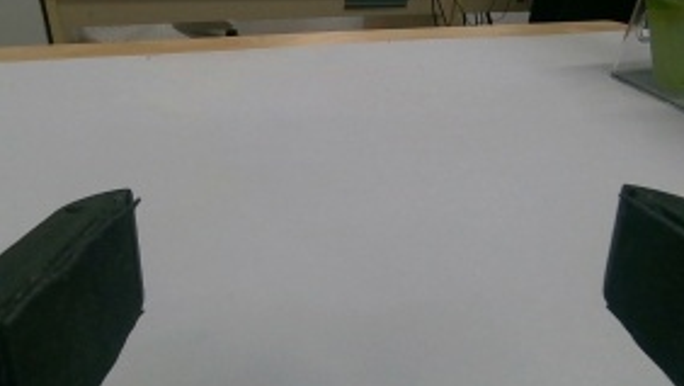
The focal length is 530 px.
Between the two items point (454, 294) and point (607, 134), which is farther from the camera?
point (607, 134)

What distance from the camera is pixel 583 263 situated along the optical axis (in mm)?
237

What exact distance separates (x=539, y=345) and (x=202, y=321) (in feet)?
0.40

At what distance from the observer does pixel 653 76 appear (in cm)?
41.8

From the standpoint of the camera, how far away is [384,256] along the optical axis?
0.23m

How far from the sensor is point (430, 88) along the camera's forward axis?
0.39 metres

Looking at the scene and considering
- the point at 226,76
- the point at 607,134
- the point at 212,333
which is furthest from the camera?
the point at 226,76

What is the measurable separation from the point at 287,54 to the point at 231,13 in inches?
43.38

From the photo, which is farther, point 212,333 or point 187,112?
point 187,112

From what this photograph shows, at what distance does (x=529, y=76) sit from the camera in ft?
1.42

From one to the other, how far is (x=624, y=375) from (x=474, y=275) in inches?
2.48

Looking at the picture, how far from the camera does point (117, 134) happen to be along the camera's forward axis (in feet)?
0.96

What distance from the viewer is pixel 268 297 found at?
0.20 metres

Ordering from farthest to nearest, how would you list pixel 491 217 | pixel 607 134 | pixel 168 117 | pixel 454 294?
pixel 607 134
pixel 168 117
pixel 491 217
pixel 454 294

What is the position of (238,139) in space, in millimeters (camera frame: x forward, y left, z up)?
(301, 60, 31)

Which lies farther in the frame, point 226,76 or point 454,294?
point 226,76

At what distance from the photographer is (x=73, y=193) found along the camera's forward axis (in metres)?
0.24

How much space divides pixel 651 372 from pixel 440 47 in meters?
0.35

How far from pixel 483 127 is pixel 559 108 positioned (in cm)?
7.5

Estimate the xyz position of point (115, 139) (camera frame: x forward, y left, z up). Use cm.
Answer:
(28.8, 12.7, 3.0)

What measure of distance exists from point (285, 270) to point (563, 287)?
0.379ft

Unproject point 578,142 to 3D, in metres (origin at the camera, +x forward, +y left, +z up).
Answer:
(0.339, -0.149, 0.033)

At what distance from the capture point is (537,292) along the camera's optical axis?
0.22 m
